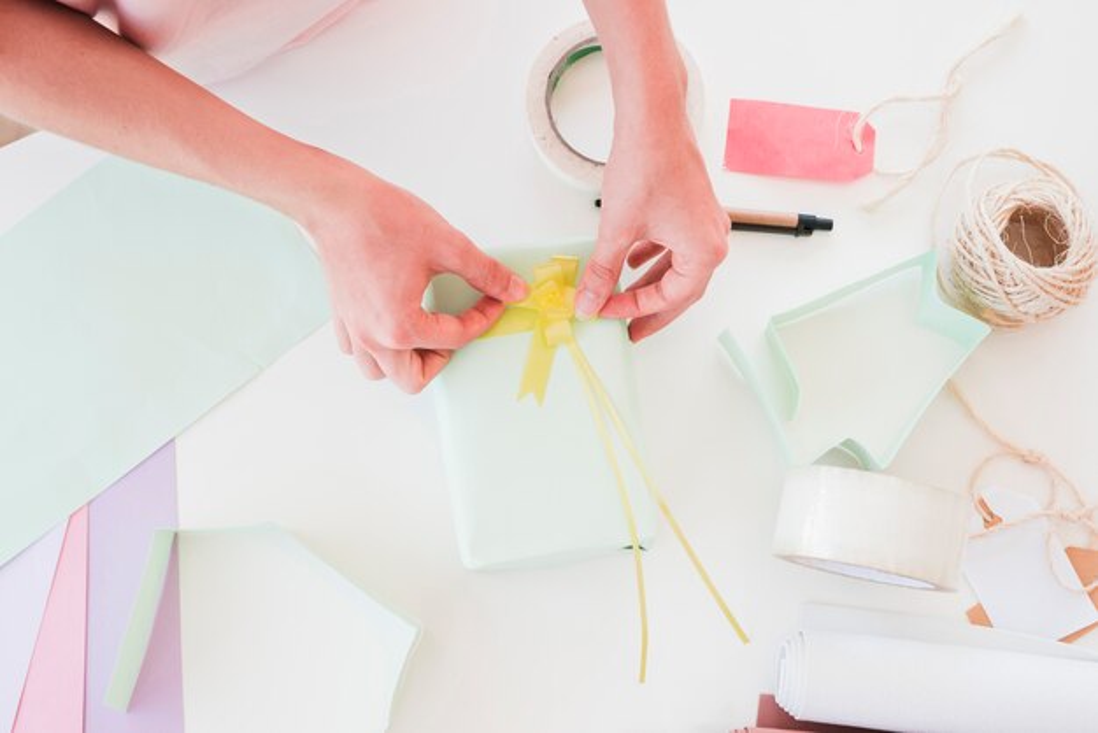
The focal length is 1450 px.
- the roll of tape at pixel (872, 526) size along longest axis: 10.2 centimetres
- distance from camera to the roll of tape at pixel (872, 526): 78.3 centimetres
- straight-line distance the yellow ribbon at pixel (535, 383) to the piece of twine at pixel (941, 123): 31.7 centimetres
